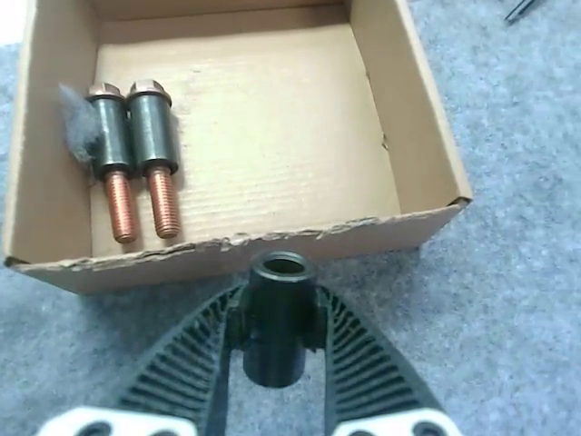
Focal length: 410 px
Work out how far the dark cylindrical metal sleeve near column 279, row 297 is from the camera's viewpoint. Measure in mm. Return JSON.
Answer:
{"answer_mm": 112}
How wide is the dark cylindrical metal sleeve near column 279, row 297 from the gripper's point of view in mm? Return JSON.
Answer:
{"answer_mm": 20}
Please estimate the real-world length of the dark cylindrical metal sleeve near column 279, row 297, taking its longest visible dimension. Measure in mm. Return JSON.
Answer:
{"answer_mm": 40}
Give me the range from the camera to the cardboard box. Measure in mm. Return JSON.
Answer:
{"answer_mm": 198}
